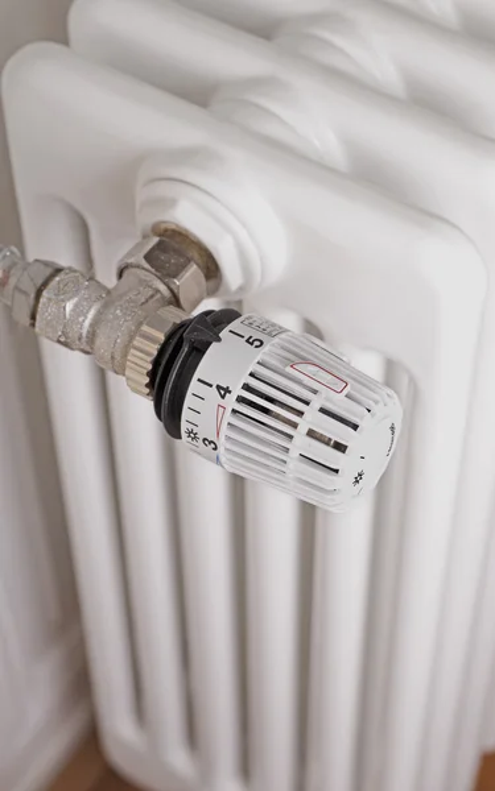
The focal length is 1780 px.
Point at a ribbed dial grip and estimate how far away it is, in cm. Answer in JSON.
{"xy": [291, 415], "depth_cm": 55.4}
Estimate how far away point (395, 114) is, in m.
0.61
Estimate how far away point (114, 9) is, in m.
0.66
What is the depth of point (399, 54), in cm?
64.6
